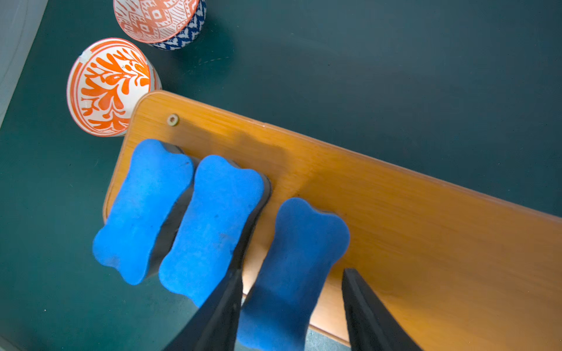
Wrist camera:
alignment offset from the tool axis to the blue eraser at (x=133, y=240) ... 8 centimetres to the left, 1 centimetre up
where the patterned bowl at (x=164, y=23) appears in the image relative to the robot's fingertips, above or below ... above
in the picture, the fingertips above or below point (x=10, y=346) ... above
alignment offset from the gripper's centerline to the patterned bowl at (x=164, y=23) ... 18 centimetres to the left and 14 centimetres up
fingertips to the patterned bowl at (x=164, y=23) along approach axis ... 28 centimetres
